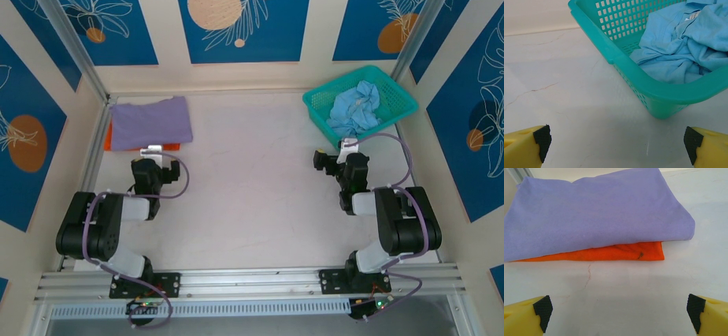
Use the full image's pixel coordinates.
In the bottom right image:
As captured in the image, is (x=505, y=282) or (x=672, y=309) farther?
(x=505, y=282)

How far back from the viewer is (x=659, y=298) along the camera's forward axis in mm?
154

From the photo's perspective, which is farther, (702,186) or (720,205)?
(702,186)

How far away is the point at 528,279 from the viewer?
0.193m

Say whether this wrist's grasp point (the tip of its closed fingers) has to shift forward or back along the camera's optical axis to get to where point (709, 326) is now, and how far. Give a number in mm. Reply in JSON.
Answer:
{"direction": "back", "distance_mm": 21}

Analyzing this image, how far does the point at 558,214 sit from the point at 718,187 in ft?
1.023

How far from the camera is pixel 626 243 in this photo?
186 millimetres

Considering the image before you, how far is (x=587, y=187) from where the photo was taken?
26.7 cm

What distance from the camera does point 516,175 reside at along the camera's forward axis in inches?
15.09

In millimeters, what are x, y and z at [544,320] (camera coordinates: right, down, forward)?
(-46, 44, 88)

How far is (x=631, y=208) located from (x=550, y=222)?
125mm

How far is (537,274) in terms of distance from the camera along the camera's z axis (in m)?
0.196

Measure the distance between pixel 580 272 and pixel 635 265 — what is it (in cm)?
7.6

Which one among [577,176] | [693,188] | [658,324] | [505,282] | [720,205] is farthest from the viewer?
[577,176]

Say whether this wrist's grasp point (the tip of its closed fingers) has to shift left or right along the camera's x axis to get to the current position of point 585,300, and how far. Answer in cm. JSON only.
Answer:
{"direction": "left", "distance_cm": 3.8}

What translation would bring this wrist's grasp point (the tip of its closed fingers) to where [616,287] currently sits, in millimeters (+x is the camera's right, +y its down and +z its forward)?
(-1, 9, 75)

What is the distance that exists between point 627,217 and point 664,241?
6.5 cm

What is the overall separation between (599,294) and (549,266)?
9.2cm

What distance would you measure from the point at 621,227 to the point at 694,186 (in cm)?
21.4

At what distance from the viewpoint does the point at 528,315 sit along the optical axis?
7.3cm

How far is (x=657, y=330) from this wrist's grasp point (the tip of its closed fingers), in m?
0.071

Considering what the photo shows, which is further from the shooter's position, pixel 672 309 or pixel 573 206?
pixel 573 206

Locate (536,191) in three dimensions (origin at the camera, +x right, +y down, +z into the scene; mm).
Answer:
(-152, -116, 260)

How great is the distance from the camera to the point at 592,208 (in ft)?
0.726

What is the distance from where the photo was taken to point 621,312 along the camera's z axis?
0.492 ft

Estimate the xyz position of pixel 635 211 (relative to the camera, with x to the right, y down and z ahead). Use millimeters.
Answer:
(29, -62, 210)

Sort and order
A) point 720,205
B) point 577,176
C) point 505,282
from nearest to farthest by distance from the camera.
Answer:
1. point 505,282
2. point 720,205
3. point 577,176
